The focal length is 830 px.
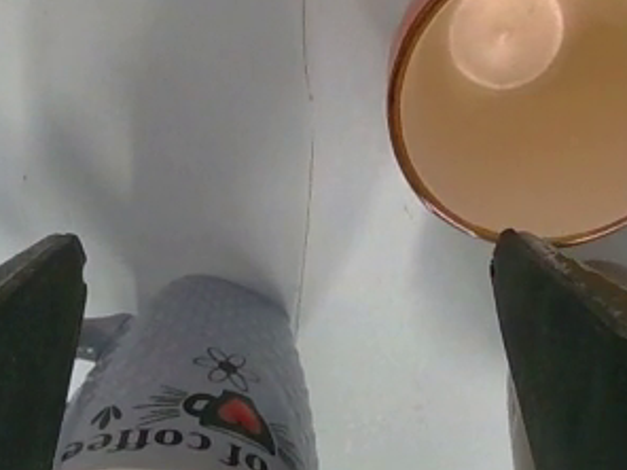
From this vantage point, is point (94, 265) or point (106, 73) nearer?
point (106, 73)

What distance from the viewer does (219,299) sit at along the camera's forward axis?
9.21 inches

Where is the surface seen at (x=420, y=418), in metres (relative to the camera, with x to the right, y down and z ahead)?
(0.033, 0.056, 0.269)

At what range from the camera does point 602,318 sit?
103 mm

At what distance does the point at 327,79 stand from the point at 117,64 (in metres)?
0.055

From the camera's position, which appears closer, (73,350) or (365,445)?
(73,350)

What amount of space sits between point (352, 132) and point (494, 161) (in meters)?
0.050

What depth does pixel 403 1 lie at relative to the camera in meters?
0.206

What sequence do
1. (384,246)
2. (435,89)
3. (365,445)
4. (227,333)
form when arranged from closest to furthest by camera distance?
(435,89)
(227,333)
(384,246)
(365,445)

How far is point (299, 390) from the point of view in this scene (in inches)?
8.60

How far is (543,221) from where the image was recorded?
0.177 metres

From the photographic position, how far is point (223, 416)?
183mm

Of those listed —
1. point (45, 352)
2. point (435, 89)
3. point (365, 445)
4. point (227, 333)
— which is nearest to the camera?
point (45, 352)

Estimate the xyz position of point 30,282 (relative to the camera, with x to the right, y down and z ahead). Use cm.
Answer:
(-4.1, 0.7, 12.1)

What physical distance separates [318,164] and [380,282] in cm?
4.1

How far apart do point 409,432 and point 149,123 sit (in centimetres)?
12.9

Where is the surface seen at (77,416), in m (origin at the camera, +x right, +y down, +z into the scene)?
(-0.054, 0.040, 0.191)

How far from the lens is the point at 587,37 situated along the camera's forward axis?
19.2 centimetres

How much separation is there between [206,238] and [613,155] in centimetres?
11.4

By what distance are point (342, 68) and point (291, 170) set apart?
0.032 meters

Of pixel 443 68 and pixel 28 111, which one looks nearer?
pixel 443 68

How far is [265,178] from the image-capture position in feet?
0.753

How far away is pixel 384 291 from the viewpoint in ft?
0.808
